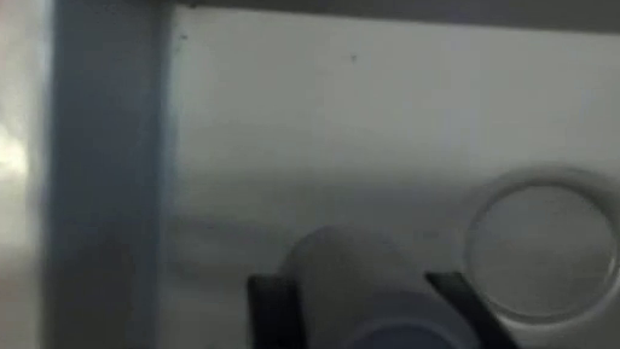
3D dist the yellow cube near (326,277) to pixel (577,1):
Not found.
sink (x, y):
(19,126)
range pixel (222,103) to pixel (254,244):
4 cm.
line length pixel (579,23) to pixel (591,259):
6 cm.
